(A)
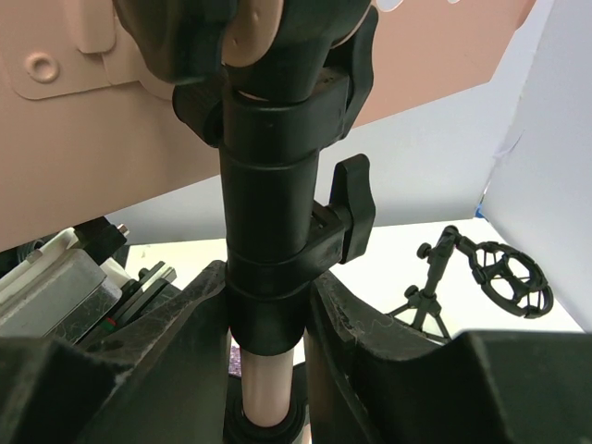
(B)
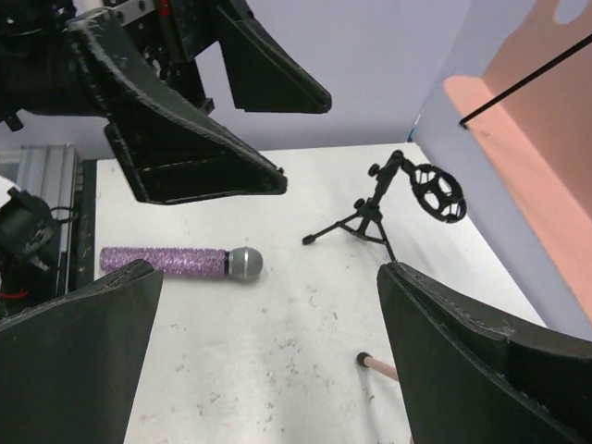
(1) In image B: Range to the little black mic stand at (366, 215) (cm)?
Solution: 67.4 cm
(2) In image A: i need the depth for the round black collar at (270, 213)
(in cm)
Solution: 8.8 cm
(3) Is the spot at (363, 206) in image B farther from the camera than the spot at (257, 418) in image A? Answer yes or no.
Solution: yes
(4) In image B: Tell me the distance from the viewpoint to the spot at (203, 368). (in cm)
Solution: 52.9 cm
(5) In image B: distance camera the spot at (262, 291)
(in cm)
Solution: 62.3 cm
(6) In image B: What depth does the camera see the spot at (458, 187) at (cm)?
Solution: 59.6 cm
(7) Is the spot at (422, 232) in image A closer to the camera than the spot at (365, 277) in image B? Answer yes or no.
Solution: no
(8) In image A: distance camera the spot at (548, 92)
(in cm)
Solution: 65.7 cm
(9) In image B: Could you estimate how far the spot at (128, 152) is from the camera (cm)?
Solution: 20.2 cm
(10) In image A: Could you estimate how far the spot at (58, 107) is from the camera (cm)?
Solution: 9.3 cm
